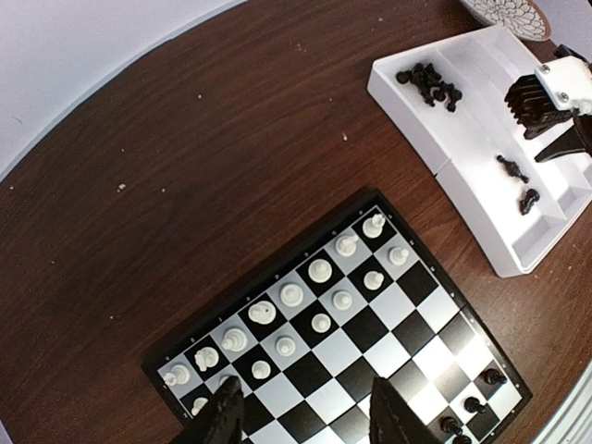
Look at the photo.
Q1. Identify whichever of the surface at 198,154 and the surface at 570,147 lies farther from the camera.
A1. surface at 198,154

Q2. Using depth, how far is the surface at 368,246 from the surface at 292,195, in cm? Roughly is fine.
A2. 9

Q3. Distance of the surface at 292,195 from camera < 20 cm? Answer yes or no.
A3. no

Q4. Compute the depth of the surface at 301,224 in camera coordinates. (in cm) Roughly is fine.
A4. 30

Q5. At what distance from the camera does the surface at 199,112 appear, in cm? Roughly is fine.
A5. 33

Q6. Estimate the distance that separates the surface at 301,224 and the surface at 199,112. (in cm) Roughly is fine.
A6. 18

